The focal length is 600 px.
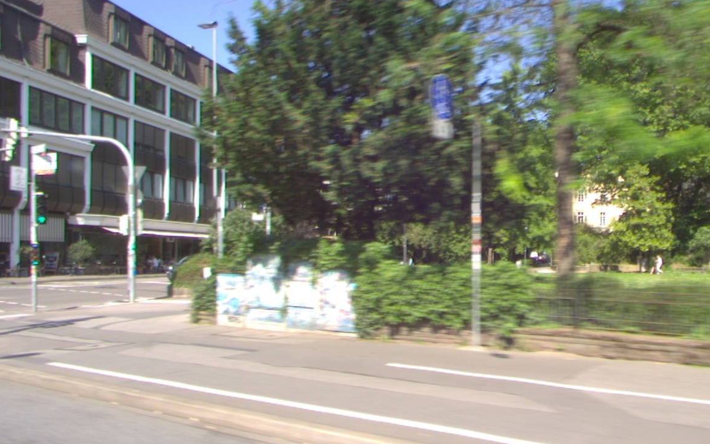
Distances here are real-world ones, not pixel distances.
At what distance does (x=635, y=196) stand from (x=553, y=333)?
54.1 meters

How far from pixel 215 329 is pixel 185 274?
38.5 ft

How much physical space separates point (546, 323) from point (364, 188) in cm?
372

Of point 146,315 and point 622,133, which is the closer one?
point 622,133

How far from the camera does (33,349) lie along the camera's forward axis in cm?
1059

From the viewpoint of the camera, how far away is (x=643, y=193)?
55031mm

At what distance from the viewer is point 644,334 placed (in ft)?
26.0

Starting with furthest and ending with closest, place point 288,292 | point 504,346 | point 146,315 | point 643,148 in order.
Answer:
point 146,315, point 288,292, point 504,346, point 643,148

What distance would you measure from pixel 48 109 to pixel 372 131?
37.9 metres

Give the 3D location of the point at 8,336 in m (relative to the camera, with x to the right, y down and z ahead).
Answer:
(-6.33, 2.07, 12.15)

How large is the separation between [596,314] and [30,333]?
1063 centimetres

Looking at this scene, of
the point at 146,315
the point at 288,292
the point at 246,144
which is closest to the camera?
the point at 246,144

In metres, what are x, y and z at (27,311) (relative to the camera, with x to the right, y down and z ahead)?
(-8.61, 2.33, 17.50)

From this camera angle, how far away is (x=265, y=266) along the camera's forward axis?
40.7 ft

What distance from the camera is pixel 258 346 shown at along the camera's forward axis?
32.4ft

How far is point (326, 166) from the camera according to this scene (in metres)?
9.64

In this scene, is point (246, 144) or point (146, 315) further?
point (146, 315)

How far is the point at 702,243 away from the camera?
53.9 meters

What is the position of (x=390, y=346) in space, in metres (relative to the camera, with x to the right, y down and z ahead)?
(0.57, 1.89, 9.45)

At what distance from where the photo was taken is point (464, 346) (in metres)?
9.33

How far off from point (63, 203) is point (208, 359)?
3496cm

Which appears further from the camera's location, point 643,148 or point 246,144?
point 246,144

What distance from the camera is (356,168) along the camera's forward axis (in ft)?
33.3
